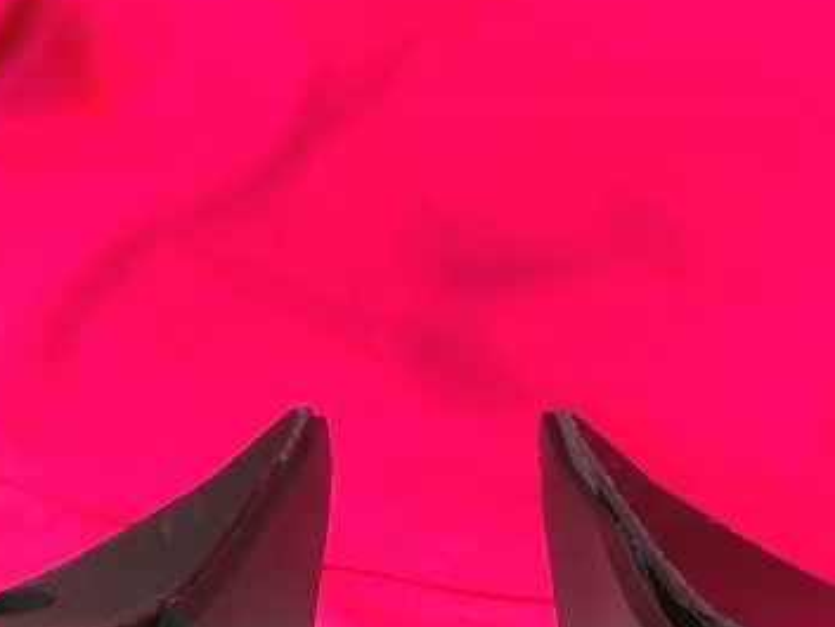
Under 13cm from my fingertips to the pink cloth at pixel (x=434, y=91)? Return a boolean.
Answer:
True
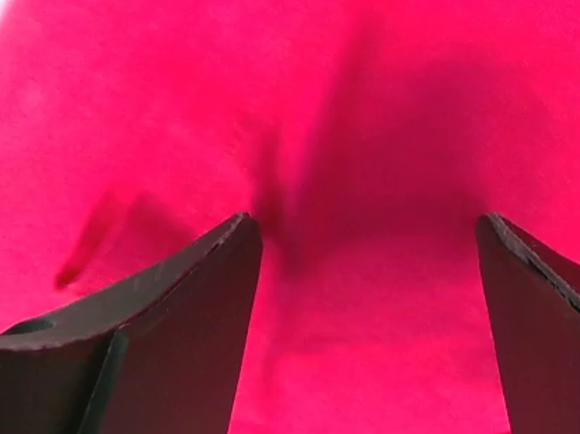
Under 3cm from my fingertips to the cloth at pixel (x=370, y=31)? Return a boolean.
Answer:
False
